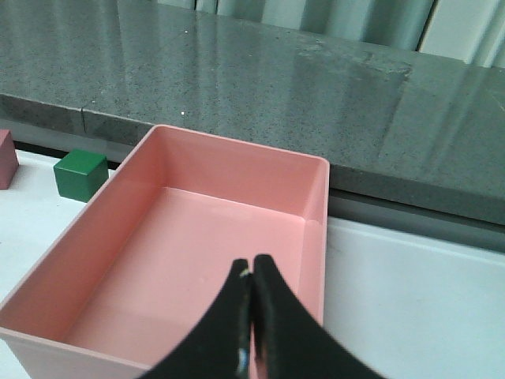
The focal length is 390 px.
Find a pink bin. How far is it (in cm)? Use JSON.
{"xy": [195, 201], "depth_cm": 54.5}
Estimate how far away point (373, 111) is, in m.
0.652
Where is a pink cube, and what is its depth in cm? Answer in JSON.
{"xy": [9, 163], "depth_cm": 53.2}
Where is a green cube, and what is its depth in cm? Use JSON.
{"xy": [81, 173], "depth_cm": 49.7}
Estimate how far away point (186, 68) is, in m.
0.700
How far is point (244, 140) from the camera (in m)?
0.523
